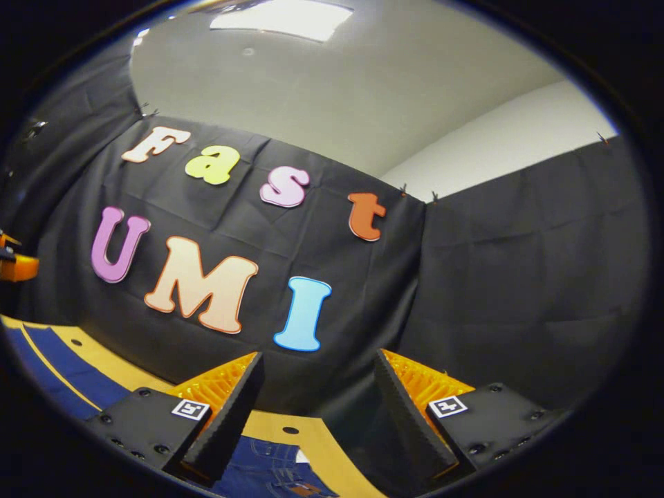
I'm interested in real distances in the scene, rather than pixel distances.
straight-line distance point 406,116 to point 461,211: 144 centimetres
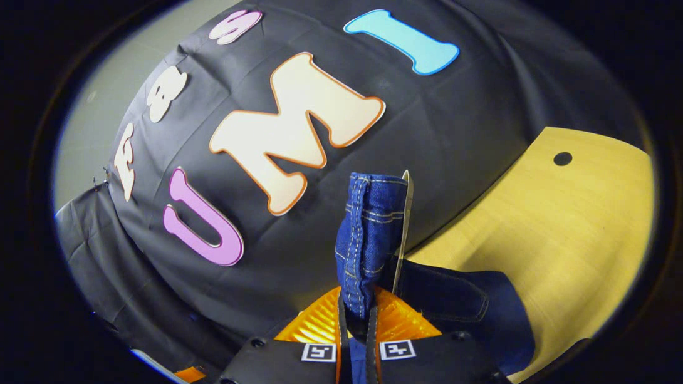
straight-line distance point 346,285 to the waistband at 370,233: 4 centimetres
